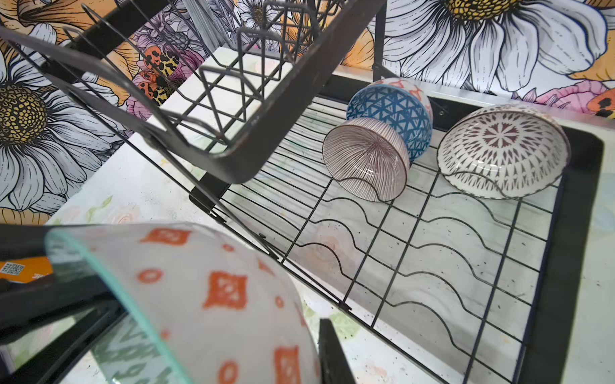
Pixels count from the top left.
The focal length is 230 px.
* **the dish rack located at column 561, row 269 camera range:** 20.7 centimeters
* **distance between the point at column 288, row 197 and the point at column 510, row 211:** 28.6 centimeters
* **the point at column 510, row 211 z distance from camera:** 26.8 centimeters
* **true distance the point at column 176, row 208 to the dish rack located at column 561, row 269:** 51.2 centimeters
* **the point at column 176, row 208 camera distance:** 40.6 centimeters
